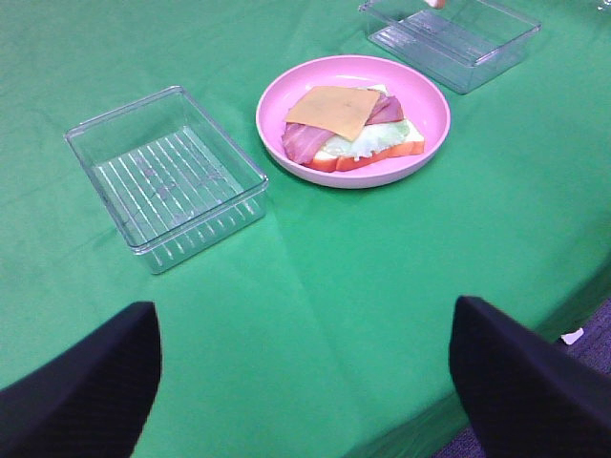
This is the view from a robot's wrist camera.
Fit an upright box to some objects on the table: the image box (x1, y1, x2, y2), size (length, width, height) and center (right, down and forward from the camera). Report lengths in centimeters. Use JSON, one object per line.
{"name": "clear plastic basket", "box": [65, 86, 267, 274], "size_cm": [18.7, 13.3, 4.9], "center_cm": [-13.6, -5.6, 46.8]}

